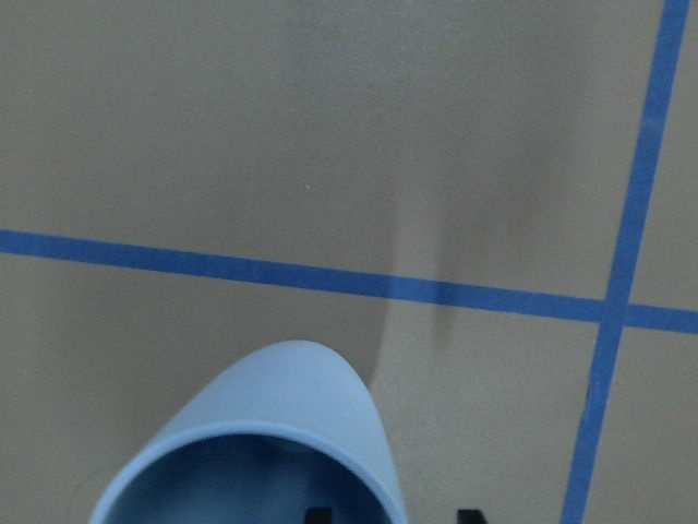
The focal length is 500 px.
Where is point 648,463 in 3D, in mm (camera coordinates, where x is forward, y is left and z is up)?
(226, -135, -92)

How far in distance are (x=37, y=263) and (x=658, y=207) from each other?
262 mm

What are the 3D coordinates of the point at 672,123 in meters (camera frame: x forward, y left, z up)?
(0.203, -0.131, 0.055)

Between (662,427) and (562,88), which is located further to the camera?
(662,427)

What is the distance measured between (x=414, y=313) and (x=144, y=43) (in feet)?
0.51

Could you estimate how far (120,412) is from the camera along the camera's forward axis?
225 mm

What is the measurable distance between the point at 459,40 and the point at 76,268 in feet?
0.60

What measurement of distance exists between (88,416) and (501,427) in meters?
0.18

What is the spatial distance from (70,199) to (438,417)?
0.18m

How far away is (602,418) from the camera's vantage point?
0.731 ft

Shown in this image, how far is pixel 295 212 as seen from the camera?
210 millimetres

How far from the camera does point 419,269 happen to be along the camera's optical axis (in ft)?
0.70

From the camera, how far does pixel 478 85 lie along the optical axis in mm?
201

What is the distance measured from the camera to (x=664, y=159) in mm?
205

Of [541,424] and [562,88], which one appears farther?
[541,424]

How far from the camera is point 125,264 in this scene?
0.21m

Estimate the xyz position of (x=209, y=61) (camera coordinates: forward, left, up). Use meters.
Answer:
(0.201, 0.056, 0.079)

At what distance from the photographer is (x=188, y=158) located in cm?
20.7

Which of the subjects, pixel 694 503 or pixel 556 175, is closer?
pixel 556 175

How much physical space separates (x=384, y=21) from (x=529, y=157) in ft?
0.26

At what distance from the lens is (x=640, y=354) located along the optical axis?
21.8 cm
